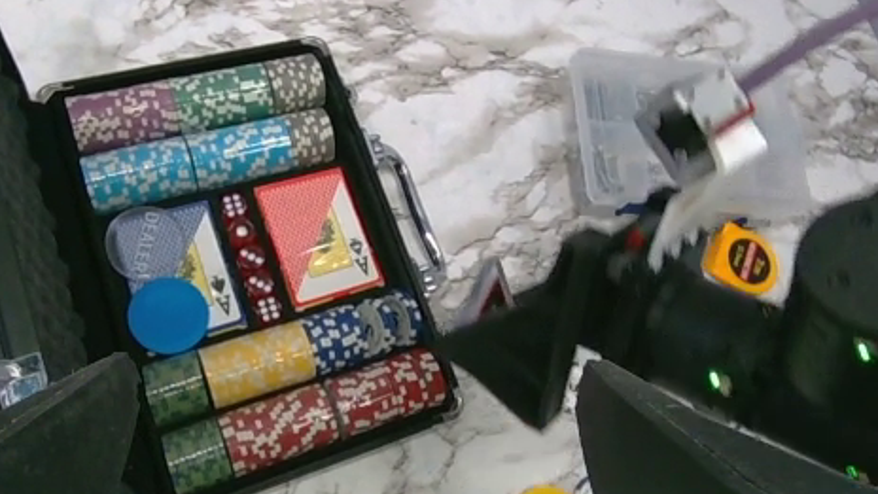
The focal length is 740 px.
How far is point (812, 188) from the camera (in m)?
0.674
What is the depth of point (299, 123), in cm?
51.5
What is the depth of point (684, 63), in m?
0.629
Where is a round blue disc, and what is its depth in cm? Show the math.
Location: (165, 315)
Endpoints: (127, 316), (209, 316)
Apparent size = 209 - 127 = 82 px
Physical size ~ 5.0 cm
Depth = focal length * physical size / apparent size = 740 * 5.0 / 82 = 45.1 cm
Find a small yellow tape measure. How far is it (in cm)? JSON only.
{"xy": [742, 262], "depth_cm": 60.5}
